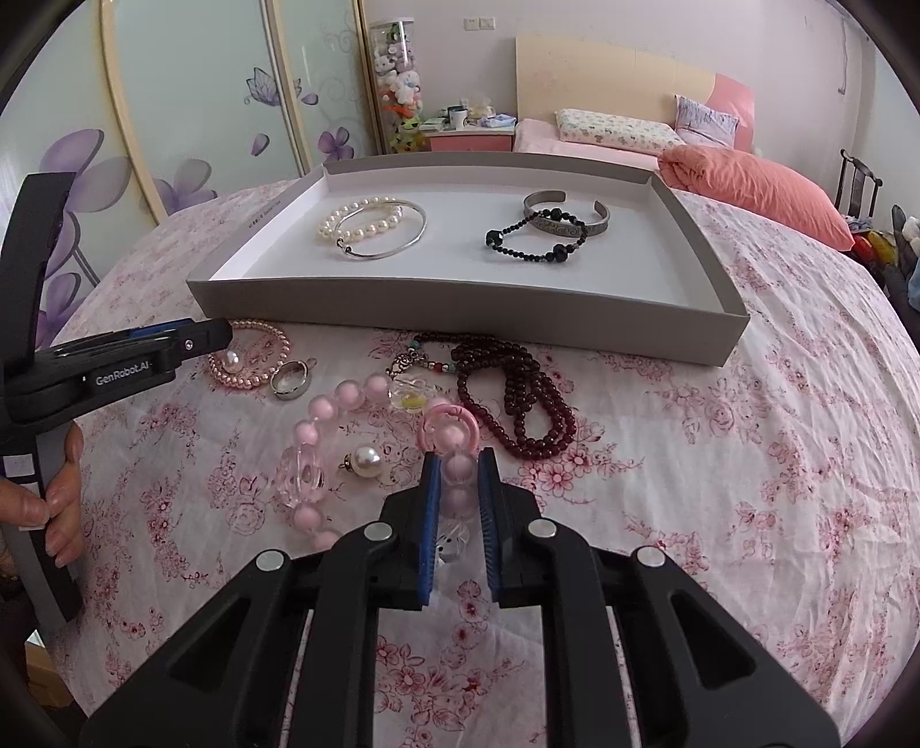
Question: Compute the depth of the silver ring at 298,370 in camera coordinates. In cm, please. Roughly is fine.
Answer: 17

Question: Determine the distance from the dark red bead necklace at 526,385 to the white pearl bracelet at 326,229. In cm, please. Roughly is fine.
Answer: 20

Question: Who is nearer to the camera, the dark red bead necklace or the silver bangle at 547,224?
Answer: dark red bead necklace

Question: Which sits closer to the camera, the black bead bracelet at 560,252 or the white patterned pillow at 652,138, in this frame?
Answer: black bead bracelet

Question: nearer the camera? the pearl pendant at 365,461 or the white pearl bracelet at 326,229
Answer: pearl pendant

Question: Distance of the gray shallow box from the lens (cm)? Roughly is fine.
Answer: 19

